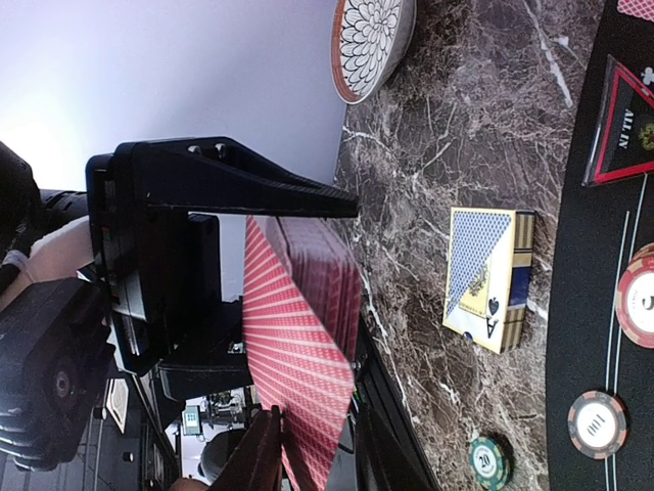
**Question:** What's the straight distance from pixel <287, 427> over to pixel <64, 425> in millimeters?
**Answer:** 63

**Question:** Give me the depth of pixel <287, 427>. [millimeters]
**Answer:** 92

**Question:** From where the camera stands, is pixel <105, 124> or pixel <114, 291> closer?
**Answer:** pixel <114, 291>

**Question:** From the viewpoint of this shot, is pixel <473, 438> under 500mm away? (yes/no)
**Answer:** Yes.

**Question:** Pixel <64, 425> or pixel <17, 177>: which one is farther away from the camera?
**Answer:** pixel <17, 177>

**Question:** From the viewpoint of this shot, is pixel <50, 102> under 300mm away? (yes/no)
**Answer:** No.

